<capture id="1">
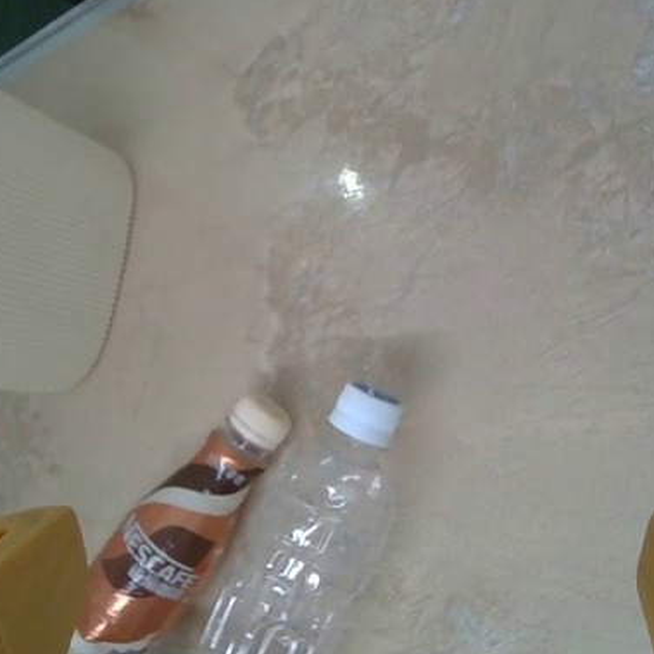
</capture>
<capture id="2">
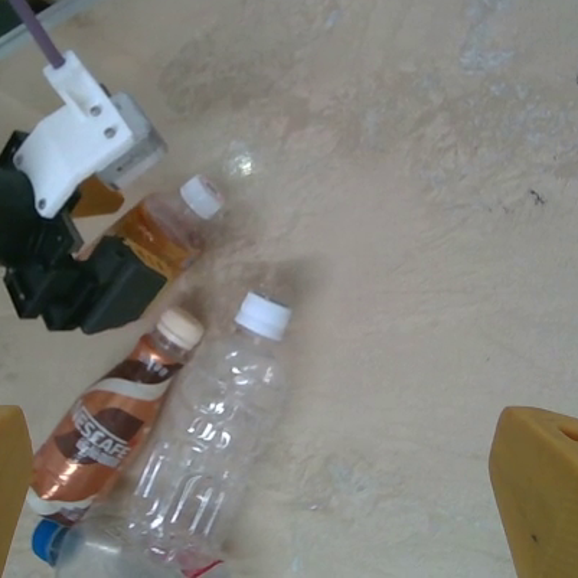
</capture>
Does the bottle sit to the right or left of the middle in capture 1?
Left
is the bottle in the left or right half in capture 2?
Left
